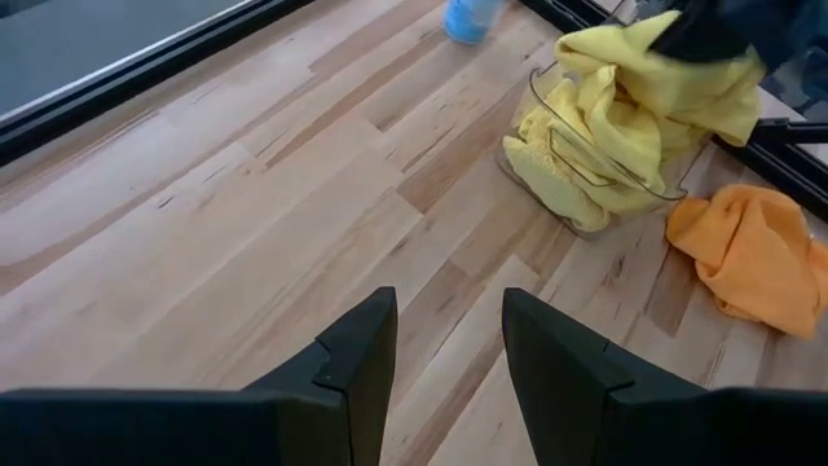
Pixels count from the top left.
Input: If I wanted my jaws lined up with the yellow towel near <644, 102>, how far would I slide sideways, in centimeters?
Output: 19.5cm right.
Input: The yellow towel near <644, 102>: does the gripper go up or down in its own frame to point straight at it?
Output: Up.
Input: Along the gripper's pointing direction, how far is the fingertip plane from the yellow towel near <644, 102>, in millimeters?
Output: 299mm.
